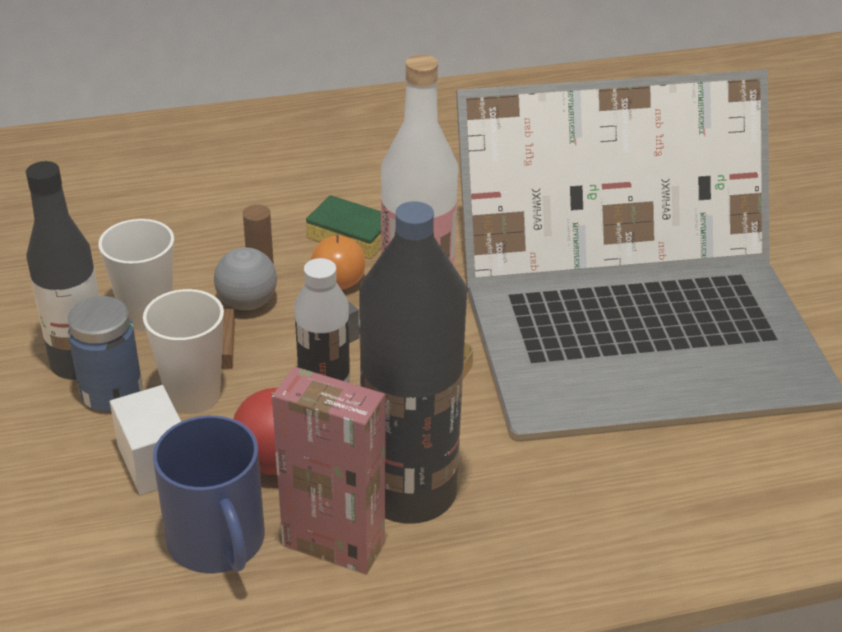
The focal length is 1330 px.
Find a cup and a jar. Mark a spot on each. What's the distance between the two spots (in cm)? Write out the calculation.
Cup: at (191, 355), depth ≈ 123.9 cm
Jar: at (104, 351), depth ≈ 124.3 cm
Offset in the image plane ≈ 8.3 cm
Depth offset = 124.3 - 123.9 = 0.4 cm
Distance = √(offset in the image plane² + depth offset²) = √(8.3² + 0.4²) = 8.3 cm
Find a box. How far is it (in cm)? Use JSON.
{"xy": [142, 431], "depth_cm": 119.3}
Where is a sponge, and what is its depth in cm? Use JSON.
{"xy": [346, 223], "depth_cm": 149.9}
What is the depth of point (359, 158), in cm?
165.3
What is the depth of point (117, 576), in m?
1.142
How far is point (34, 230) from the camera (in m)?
1.238
